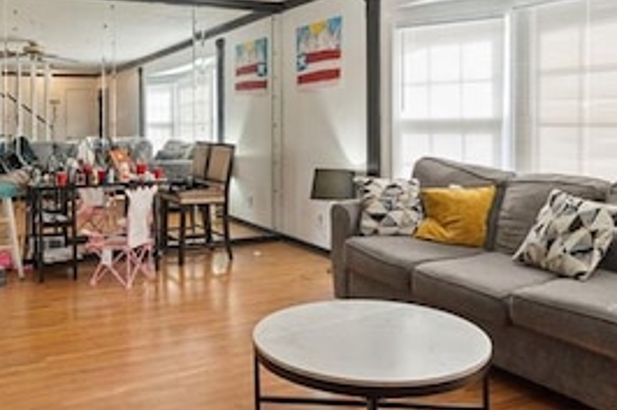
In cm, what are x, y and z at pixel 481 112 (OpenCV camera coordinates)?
(121, -69, 445)

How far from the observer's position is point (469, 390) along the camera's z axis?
9.95 ft

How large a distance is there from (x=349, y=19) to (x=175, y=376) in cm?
350

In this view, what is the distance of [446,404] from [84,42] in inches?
191

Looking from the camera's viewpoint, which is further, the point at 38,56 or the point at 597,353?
the point at 38,56

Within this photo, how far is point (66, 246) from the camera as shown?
5.32m

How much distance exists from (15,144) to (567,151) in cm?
452

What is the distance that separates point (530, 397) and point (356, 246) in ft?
4.14

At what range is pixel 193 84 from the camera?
6447 millimetres

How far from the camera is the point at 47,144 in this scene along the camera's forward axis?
5500mm

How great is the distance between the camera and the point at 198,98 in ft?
21.5

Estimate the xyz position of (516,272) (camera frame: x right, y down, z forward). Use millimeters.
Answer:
(997, 310, 3152)

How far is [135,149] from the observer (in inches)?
239

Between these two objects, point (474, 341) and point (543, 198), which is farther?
point (543, 198)

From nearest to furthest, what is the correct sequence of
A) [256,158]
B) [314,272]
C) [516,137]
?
[516,137]
[314,272]
[256,158]

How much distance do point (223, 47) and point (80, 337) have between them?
3.96 meters

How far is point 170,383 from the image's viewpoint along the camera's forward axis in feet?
9.64

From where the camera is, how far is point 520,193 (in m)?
3.62

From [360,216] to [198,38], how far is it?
318 cm

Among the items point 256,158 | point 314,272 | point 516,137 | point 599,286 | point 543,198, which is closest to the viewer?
point 599,286

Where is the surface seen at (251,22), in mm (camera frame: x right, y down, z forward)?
(-629, -1969, 6291)

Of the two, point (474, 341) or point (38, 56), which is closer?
point (474, 341)

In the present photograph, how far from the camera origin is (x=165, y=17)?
19.2 feet
